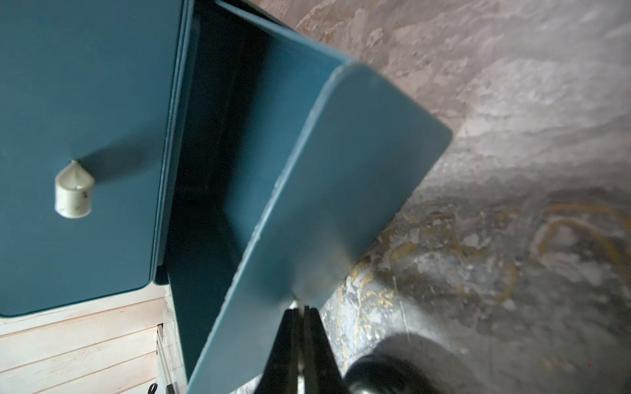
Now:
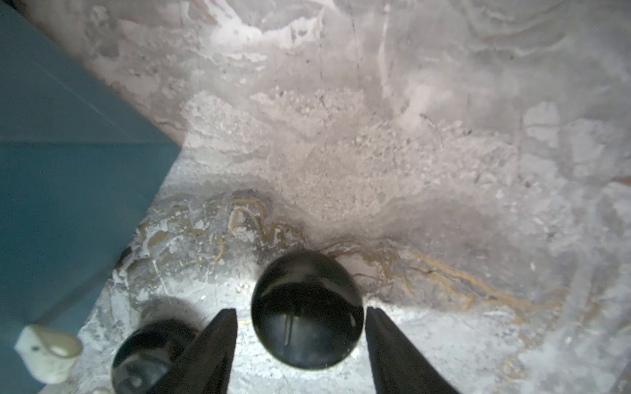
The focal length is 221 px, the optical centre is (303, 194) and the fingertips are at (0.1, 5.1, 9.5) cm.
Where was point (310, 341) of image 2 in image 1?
out of view
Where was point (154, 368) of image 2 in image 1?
out of view
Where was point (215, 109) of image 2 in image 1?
[521, 77]
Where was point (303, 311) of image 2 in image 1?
out of view
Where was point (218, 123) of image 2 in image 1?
[524, 95]
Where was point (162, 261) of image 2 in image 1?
[406, 280]
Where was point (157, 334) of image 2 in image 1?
[393, 371]
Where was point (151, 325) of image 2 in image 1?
[382, 357]
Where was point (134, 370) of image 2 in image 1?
out of view
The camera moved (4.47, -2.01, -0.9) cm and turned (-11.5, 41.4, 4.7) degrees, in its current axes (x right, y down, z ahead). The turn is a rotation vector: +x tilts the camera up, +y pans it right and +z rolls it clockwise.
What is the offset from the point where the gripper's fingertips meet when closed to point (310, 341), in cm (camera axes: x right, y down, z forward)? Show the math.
In image 1: out of view, so can't triangulate
Depth ≈ 8.7 cm
Right of the camera ≈ 0.3 cm
Down from the camera ≈ 5.4 cm
From the fingertips = (right, down, depth) - fingertips = (0.3, 5.4, 8.7) - (0.1, 5.1, 9.5) = (0.2, 0.3, -0.8) cm
Would the fingertips close on that exact spot? yes
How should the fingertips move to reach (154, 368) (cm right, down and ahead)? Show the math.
In image 1: out of view, so can't triangulate
Depth ≈ 10.7 cm
Right of the camera ≈ -7.2 cm
Down from the camera ≈ 7.9 cm
From the fingertips = (right, down, depth) - fingertips = (-7.2, 7.9, 10.7) - (0.1, 5.1, 9.5) = (-7.3, 2.8, 1.2) cm
Would the fingertips close on that exact spot? no
